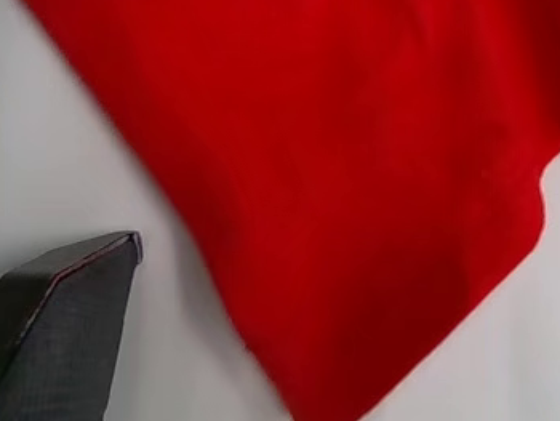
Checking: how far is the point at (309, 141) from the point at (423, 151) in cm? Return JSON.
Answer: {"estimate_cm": 2.6}
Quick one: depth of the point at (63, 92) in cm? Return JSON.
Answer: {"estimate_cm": 9.6}
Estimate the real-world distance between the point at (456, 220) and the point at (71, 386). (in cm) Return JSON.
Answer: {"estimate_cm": 7.8}
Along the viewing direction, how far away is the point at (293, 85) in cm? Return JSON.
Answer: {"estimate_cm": 11.0}
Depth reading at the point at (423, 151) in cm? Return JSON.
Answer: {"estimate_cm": 12.2}
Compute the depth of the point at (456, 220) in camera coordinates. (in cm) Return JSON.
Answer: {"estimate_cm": 12.3}
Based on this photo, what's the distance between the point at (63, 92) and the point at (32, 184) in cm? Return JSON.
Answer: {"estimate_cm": 1.5}
